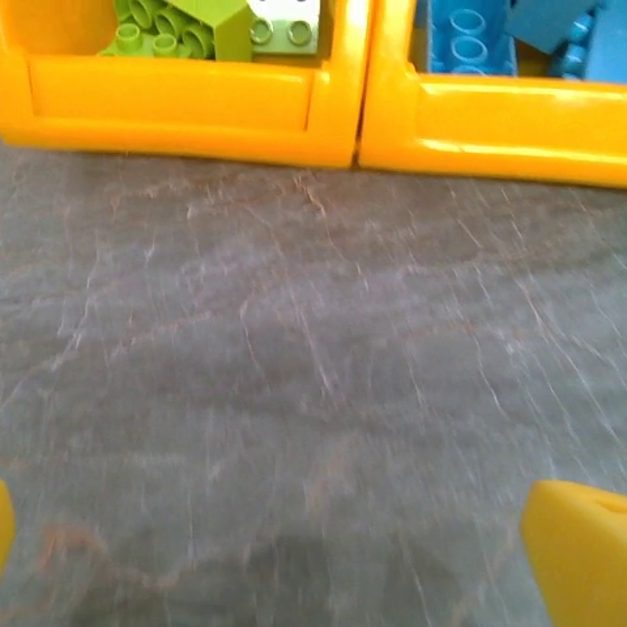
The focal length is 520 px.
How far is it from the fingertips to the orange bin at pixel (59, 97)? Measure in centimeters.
14.4 cm.
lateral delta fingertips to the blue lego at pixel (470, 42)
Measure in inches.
2.9 in right.
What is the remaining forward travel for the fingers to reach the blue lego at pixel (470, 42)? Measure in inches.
5.7 in.
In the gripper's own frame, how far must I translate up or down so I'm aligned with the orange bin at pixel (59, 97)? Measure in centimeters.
6.3 cm up.
